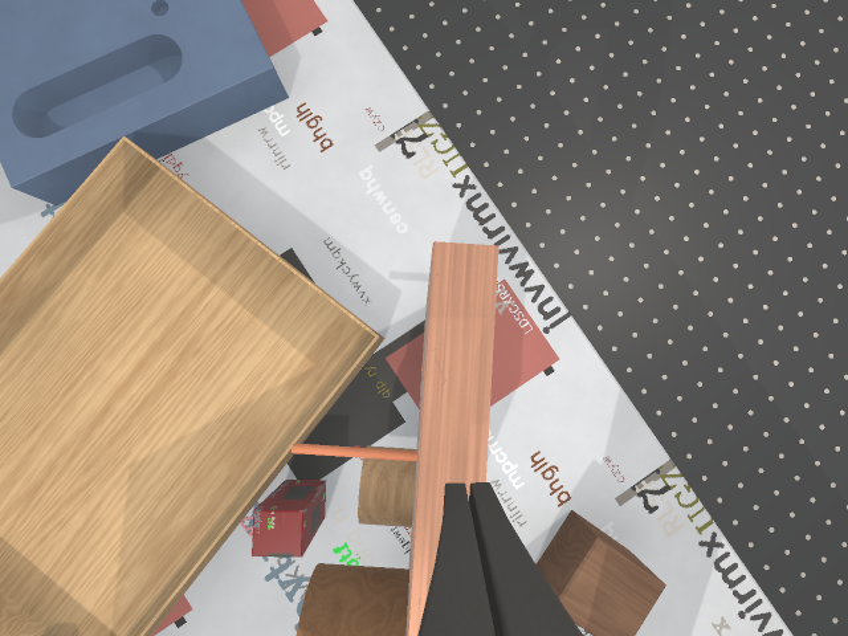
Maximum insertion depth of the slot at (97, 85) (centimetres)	2.1 centimeters
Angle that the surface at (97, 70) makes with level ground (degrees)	90 deg
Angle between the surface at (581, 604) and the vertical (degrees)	90 deg
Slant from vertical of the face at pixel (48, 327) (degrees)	90 deg
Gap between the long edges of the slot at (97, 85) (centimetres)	3.5 centimeters
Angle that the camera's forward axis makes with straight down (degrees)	4 deg
